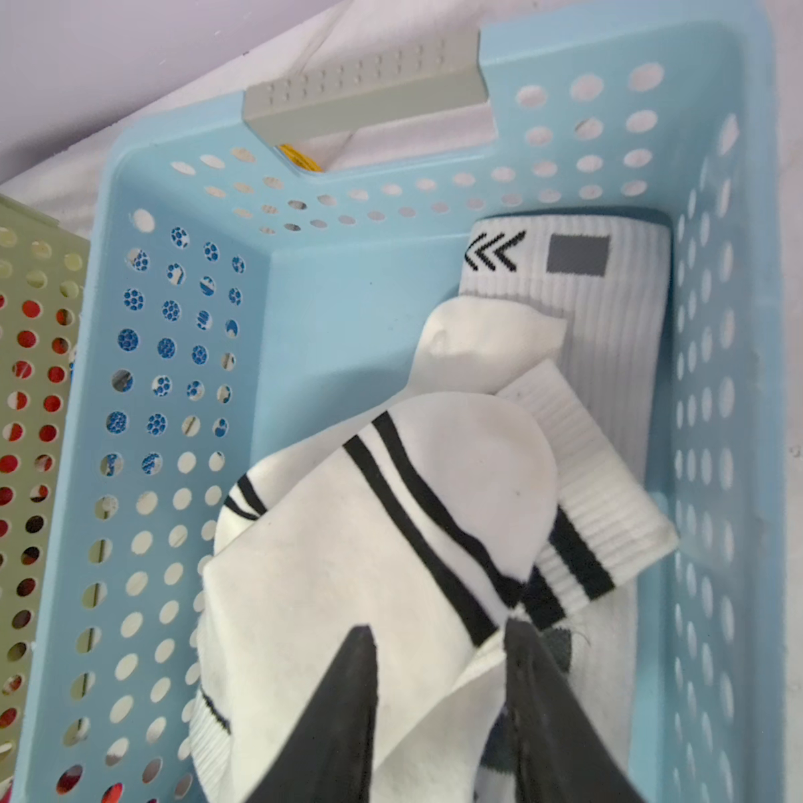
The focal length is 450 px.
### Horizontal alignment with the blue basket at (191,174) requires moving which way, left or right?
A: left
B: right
A

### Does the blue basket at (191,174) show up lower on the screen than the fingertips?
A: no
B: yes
A

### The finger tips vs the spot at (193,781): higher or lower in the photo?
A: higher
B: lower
A

